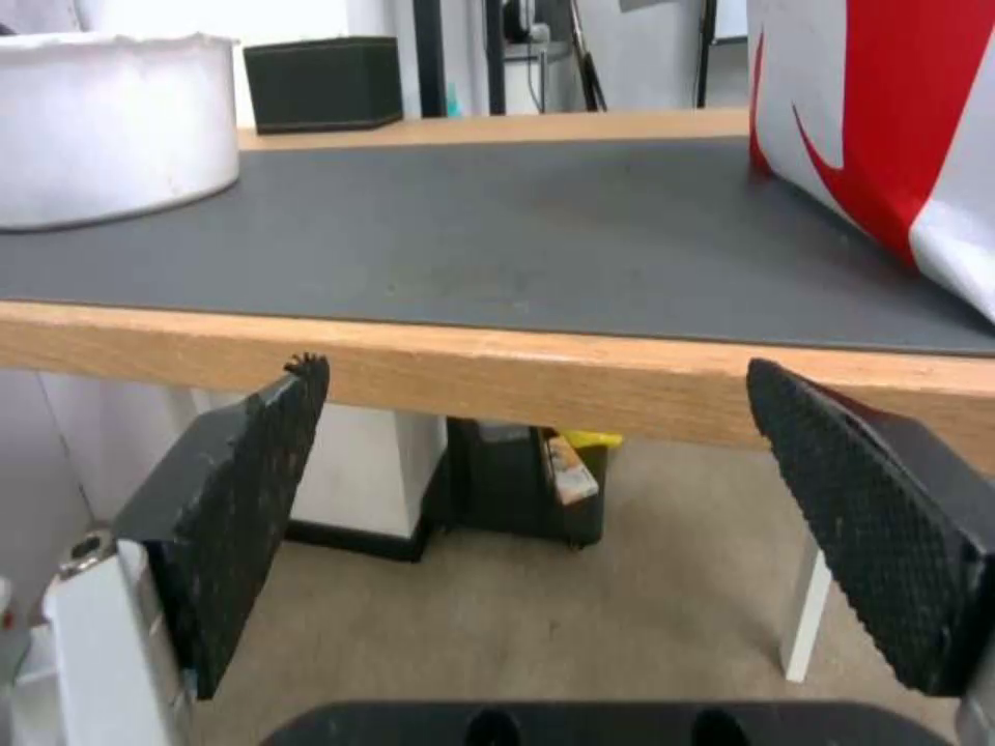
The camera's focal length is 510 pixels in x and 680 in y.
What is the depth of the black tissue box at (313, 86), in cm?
76.0
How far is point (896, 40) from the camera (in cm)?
19.8
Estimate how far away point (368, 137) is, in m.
0.693
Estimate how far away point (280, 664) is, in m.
1.025
